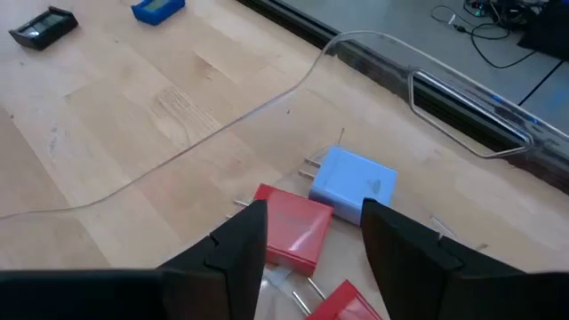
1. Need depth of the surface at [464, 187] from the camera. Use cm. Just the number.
24.7
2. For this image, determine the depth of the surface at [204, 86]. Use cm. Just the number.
30.4
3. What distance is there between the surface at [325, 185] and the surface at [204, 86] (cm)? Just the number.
17.7
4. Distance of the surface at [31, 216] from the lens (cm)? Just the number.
22.0
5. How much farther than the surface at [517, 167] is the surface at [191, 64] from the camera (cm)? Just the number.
6.5
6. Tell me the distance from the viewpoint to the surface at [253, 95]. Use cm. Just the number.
29.9
